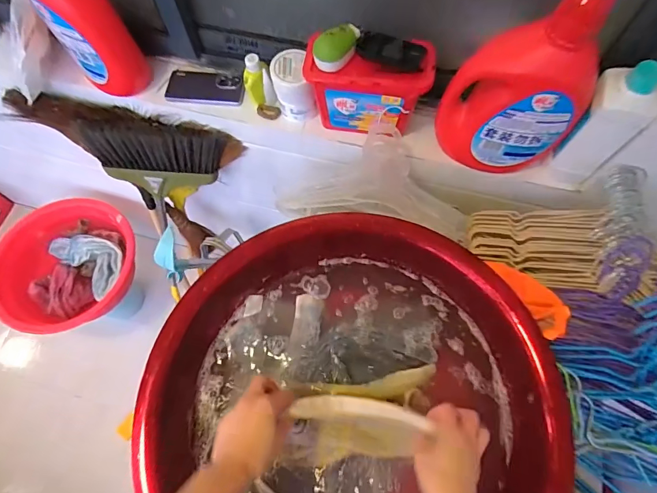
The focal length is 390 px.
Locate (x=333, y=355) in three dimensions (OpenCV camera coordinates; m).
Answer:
(0.009, 0.176, 0.635)

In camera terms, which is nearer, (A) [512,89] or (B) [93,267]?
(A) [512,89]

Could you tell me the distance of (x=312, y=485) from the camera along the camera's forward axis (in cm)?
56.1

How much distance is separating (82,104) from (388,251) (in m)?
0.80

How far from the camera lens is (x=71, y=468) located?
6.557 feet

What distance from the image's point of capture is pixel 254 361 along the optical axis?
0.64 metres

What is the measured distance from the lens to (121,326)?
2.17 meters

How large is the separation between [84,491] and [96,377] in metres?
0.55

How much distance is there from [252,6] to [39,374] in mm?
2161

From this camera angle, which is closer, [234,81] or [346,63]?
[346,63]

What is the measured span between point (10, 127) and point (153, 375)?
1.83 metres

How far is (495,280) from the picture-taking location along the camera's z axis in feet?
1.93

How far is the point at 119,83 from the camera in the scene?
805 millimetres

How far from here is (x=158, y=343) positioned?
1.864ft

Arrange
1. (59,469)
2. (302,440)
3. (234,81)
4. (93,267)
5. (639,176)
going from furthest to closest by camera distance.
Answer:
(59,469) > (93,267) > (234,81) > (639,176) > (302,440)

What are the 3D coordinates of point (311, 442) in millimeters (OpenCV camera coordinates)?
(-25, 289, 580)

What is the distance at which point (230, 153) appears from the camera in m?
0.91

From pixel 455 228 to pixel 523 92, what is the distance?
262 millimetres

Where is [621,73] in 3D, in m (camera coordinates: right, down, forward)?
(0.424, -0.251, 0.569)

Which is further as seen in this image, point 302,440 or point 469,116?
point 469,116

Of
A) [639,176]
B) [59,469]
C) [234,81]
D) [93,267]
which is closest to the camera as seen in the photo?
[639,176]

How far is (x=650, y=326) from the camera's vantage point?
582 mm

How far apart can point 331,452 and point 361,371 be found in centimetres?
12.4
